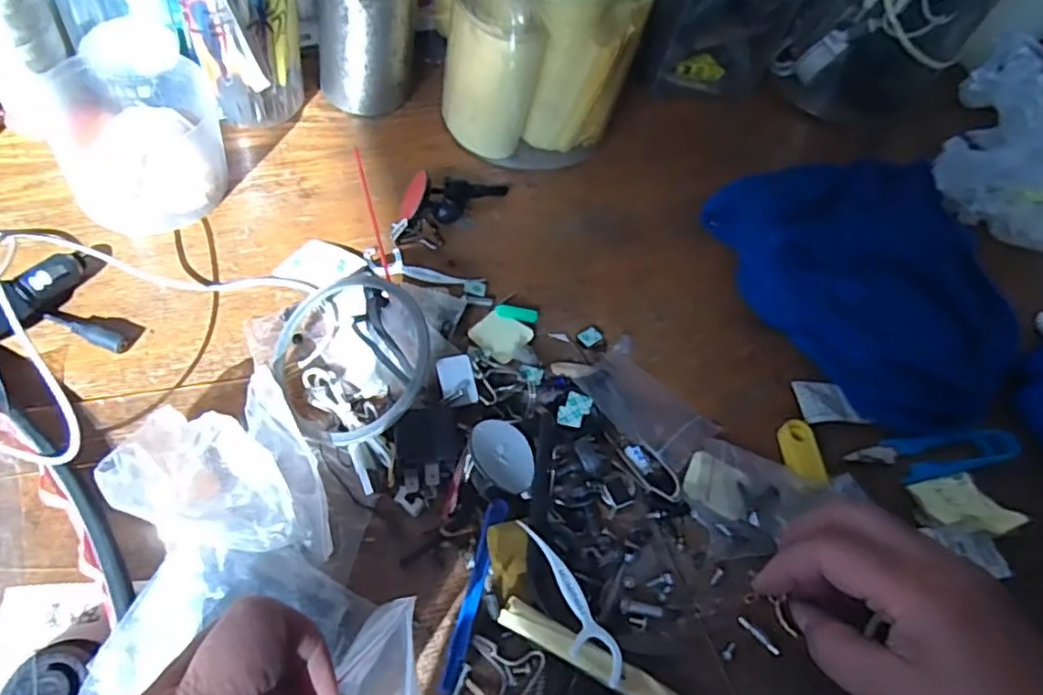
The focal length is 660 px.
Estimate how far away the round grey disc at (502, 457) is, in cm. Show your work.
Edges: (502, 420), (502, 490)
Real span ~ 3.3 cm
Span in pixels = 490 - 420 = 70 px
Depth = focal length * real span / span in pixels = 660 * 3.3 / 70 = 31.1 cm
